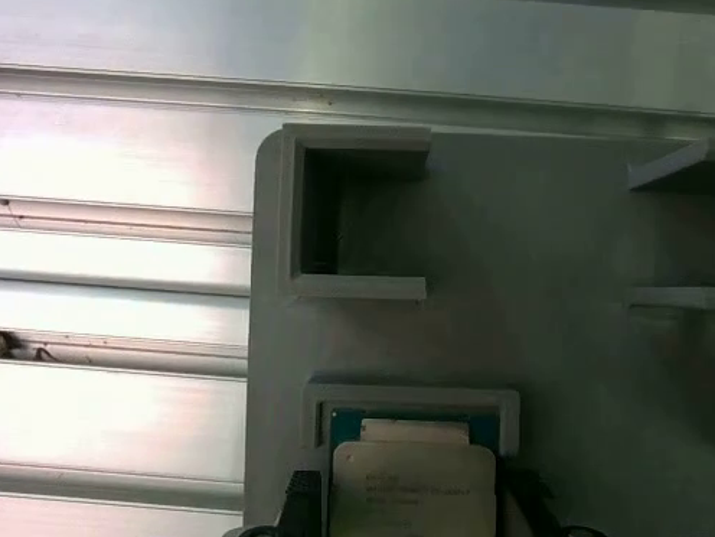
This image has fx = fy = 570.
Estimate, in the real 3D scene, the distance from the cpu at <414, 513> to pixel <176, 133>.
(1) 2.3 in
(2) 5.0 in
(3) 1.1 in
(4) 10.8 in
2
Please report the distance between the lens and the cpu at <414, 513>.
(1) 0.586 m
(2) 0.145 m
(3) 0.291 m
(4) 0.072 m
2
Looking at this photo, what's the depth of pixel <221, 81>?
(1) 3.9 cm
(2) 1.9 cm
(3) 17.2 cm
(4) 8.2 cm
3
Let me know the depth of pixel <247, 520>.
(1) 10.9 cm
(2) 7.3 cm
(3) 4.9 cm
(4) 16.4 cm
4
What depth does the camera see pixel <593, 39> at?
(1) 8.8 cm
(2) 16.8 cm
2
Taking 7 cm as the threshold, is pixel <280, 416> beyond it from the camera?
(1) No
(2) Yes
2
